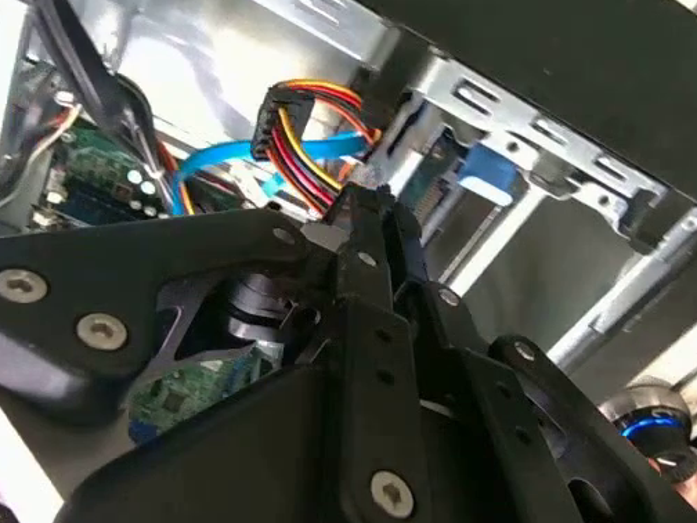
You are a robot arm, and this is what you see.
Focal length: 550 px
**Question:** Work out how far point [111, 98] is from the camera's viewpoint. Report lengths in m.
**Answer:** 0.199 m

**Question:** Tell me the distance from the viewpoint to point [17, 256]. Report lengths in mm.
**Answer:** 73 mm

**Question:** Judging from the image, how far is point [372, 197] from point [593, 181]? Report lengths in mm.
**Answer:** 70 mm

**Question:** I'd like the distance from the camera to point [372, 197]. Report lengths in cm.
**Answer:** 15.3 cm

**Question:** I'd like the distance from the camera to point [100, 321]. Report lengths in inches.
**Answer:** 2.8 in

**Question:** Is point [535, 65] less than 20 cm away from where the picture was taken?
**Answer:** yes

